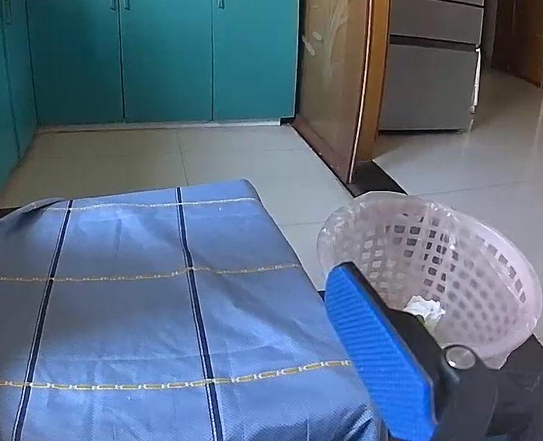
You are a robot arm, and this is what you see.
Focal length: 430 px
Pixel x=2, y=43 is at a depth of 1.19 metres.
Pixel x=203, y=432 is at a depth of 0.32 metres.
Pixel x=209, y=267 is at a depth of 0.50 metres.
Pixel x=201, y=150 is at a depth of 1.81 metres.
